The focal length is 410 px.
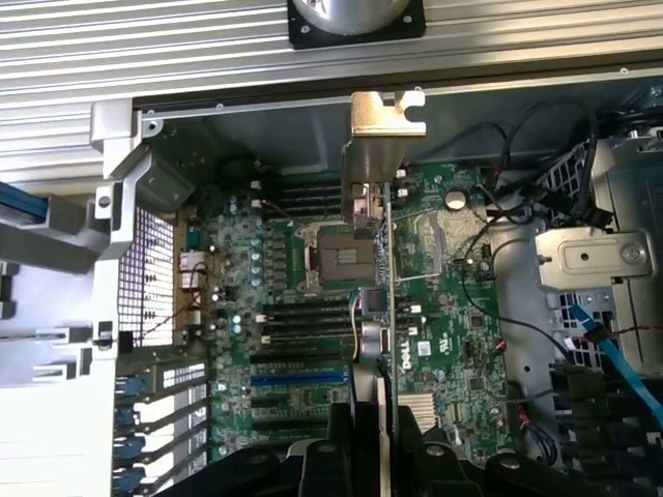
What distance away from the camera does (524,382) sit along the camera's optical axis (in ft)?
1.279

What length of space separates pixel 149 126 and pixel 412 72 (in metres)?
0.189

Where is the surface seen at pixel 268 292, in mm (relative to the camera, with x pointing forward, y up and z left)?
(411, -39, 62)

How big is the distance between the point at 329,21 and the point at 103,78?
0.934ft

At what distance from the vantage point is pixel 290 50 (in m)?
0.484

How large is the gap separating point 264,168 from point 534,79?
25.0 centimetres

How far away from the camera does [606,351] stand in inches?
10.74

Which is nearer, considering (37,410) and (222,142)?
(222,142)

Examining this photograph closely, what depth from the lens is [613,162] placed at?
32.2 cm

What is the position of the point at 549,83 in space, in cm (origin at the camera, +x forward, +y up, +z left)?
(27.3, 11.5, -14.8)

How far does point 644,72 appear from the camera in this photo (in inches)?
10.57

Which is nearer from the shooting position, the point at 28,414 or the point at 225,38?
the point at 28,414

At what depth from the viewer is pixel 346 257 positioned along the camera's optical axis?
0.411 meters

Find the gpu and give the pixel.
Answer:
(375, 155)

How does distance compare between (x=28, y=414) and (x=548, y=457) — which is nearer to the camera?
(x=548, y=457)

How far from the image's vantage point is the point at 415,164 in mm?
421

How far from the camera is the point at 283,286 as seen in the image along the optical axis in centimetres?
40.7

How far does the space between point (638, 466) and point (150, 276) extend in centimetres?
39.7
